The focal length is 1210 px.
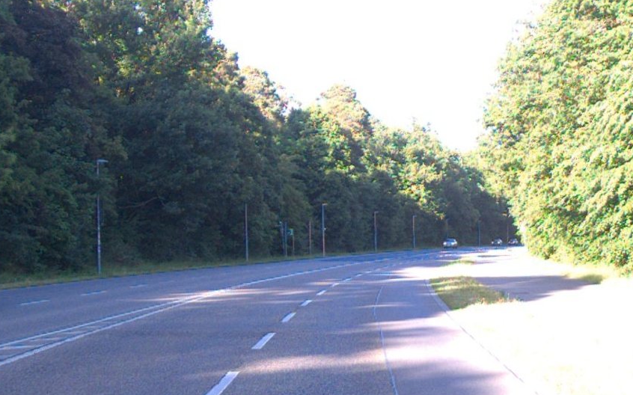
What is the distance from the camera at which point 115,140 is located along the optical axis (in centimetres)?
7409

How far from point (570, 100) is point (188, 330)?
134ft

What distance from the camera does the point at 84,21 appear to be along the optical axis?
69.9m

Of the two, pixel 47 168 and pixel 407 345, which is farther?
pixel 47 168

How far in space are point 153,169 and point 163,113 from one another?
337 cm

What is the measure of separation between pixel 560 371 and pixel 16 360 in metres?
6.76

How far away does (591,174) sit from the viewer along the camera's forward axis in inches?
1679

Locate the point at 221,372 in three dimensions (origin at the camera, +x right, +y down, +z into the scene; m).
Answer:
(-1.10, 1.92, 13.96)

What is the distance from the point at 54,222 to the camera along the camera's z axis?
175ft

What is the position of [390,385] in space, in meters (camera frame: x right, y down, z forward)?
(0.79, 1.89, 12.66)

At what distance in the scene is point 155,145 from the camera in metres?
69.4

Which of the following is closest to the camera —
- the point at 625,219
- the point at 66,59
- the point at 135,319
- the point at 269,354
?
the point at 269,354

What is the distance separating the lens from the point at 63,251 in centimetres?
5521

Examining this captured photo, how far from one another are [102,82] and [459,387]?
62.0 meters

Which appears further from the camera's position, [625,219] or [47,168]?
[47,168]

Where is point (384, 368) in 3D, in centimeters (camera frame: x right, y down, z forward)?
(80, 193, 1426)

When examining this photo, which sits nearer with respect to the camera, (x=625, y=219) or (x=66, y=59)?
(x=625, y=219)

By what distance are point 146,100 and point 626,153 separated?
114 feet

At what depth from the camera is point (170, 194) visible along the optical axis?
76.7 meters

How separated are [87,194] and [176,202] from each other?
1482 cm

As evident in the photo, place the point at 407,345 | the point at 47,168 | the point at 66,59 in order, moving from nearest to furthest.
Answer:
the point at 407,345 → the point at 47,168 → the point at 66,59

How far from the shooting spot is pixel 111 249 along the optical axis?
2679 inches

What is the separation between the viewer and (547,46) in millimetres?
48548
